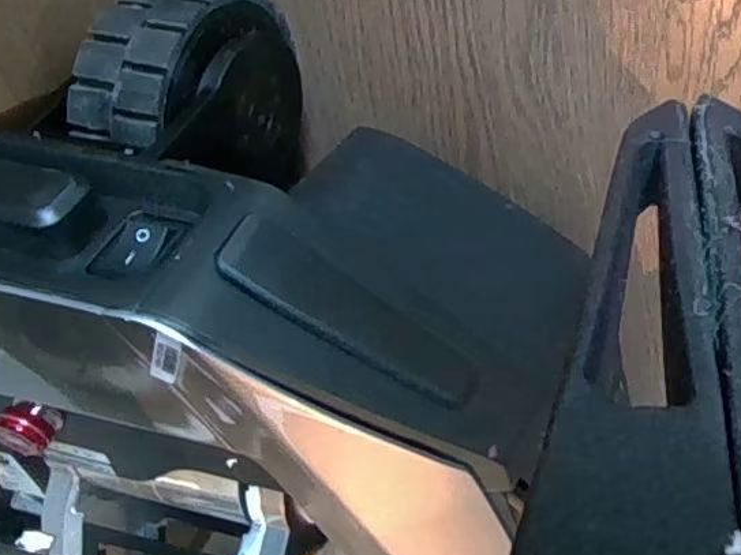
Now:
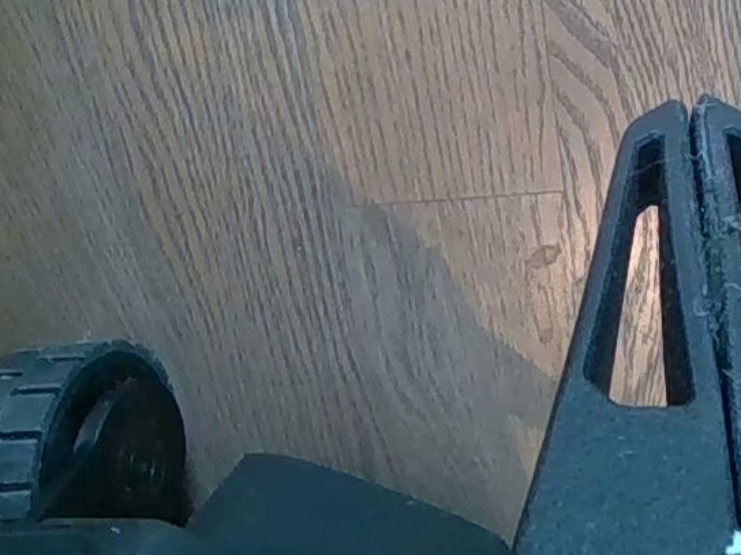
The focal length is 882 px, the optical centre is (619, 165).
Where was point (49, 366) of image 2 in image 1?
[177, 3]
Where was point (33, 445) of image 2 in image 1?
[159, 80]
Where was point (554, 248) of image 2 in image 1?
out of view
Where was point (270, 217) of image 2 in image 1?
out of view
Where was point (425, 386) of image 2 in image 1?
[540, 97]
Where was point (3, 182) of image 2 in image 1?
out of view
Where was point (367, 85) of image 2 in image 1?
out of view
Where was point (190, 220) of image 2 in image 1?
out of view
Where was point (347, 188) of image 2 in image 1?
out of view
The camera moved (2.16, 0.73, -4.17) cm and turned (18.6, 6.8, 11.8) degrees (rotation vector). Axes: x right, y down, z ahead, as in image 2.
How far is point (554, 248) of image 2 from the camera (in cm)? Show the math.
Same point in image 1: out of view, so can't triangulate
Depth by eye ≈ 50.1 cm
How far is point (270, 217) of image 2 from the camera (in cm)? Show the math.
Same point in image 1: out of view, so can't triangulate
Depth by eye ≈ 49.9 cm
